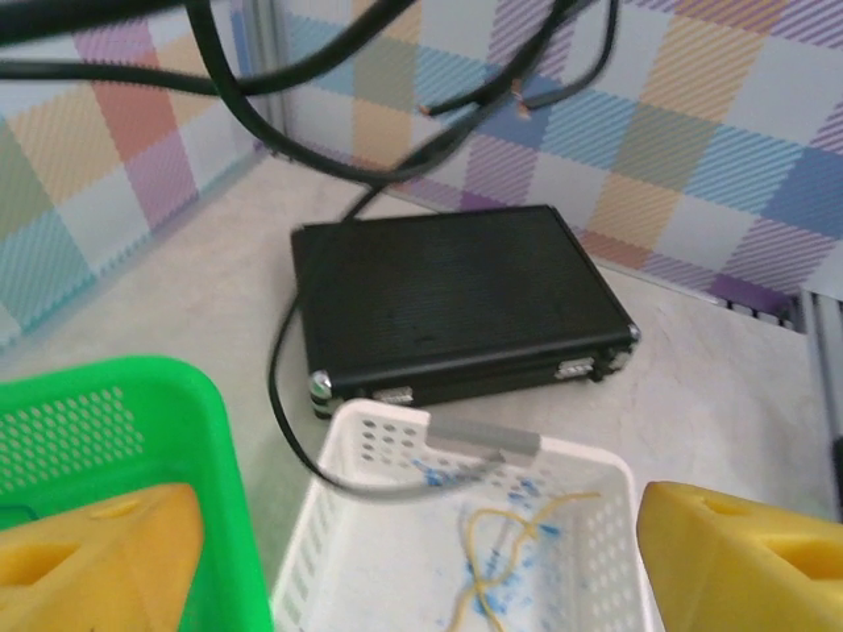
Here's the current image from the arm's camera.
### With respect to the picture, does the white basket at 366,566 head down or up to reach the black case at 455,306?
a. down
b. up
b.

### hey, in this photo is the black case at 455,306 on the left or right side of the green basket at 92,433?
a. left
b. right
b.

### Take the black case at 455,306 as the reference point: in the frame, is the green basket at 92,433 up or down from it?
a. down
b. up
a.

